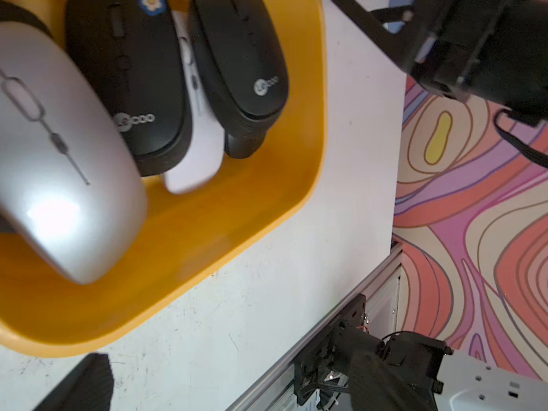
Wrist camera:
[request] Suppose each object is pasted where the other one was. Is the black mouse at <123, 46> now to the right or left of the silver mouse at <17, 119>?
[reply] left
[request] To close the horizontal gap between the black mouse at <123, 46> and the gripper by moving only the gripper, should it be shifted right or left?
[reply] left
